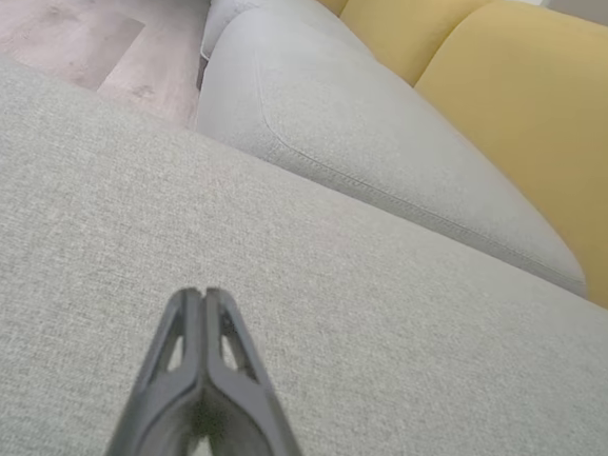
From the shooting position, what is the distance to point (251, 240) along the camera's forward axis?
282mm

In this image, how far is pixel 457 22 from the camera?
1695 millimetres

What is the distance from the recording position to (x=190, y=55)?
212.3cm

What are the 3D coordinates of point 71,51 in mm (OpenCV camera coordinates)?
(-704, -545, 1496)

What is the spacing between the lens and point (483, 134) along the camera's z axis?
129.9cm

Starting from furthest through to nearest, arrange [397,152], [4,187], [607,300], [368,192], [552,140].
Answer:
[552,140]
[607,300]
[397,152]
[368,192]
[4,187]

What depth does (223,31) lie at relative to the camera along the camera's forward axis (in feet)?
4.927

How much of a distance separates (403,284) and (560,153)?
2.790 ft

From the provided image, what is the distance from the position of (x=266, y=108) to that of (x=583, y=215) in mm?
573

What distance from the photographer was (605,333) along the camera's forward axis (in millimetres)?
468

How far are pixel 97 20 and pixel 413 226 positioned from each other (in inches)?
72.50

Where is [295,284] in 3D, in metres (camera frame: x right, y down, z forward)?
(-0.005, 0.029, 0.267)

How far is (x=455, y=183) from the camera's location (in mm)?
770

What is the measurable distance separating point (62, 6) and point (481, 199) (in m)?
1.734

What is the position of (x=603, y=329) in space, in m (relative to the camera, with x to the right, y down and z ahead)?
(0.247, 0.086, 0.478)

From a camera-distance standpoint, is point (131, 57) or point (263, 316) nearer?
point (263, 316)

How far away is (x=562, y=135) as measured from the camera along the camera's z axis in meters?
1.078

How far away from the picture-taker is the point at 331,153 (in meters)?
0.663

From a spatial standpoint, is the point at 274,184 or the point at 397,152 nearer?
the point at 274,184

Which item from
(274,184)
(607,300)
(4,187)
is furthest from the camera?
(607,300)

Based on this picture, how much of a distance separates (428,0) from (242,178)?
1.733 metres

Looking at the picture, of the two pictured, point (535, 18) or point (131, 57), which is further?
point (131, 57)

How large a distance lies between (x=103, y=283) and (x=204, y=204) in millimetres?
104
